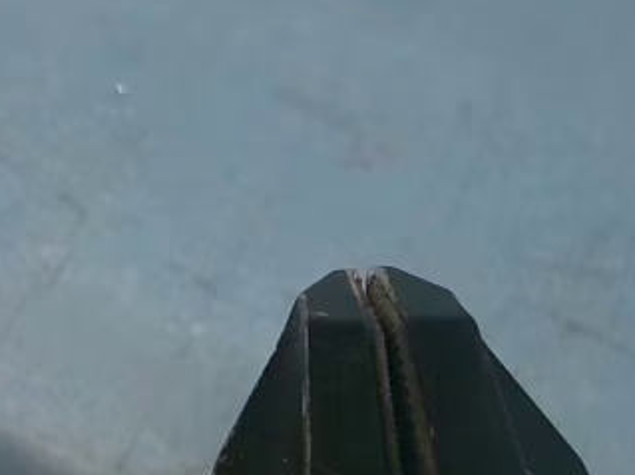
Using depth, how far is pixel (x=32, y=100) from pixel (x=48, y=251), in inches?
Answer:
2.0 inches
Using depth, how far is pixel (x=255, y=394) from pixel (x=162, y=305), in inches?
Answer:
3.8 inches
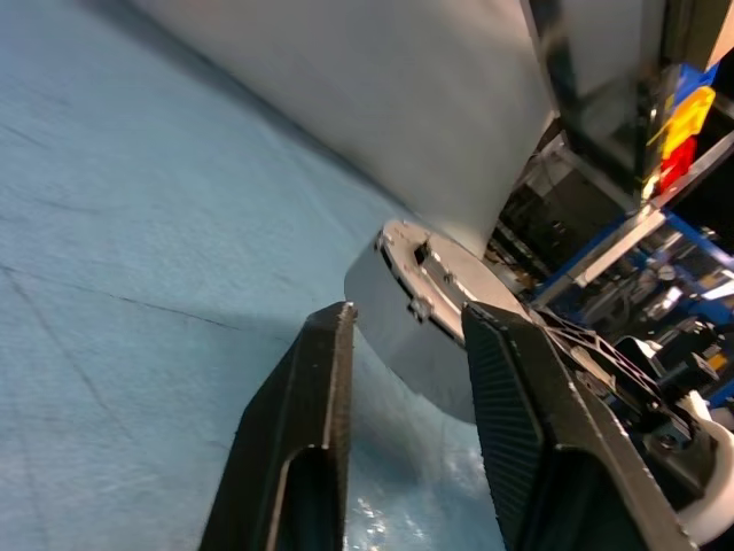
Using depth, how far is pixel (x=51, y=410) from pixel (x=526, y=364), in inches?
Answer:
4.5 inches
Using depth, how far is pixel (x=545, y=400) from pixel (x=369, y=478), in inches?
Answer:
5.6 inches
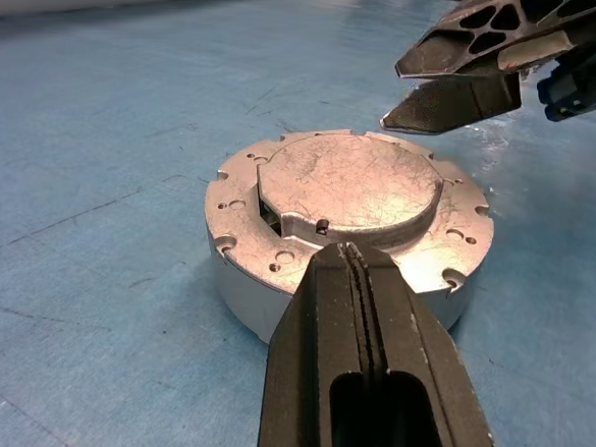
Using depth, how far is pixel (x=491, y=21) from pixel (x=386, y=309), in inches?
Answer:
4.4 inches
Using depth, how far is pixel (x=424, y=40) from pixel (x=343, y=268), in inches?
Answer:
4.1 inches
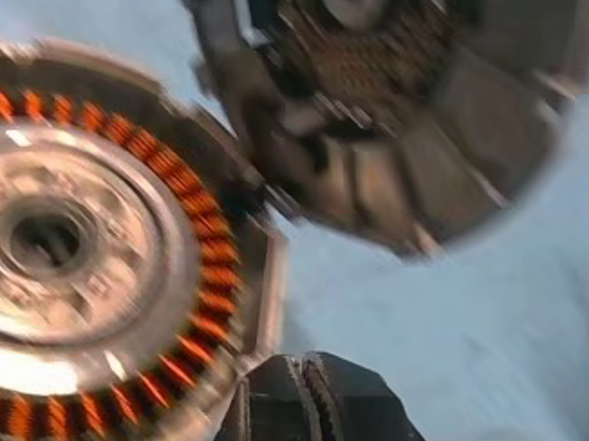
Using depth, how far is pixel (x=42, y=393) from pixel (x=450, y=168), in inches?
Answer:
3.0 inches
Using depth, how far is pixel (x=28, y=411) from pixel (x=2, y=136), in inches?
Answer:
2.3 inches
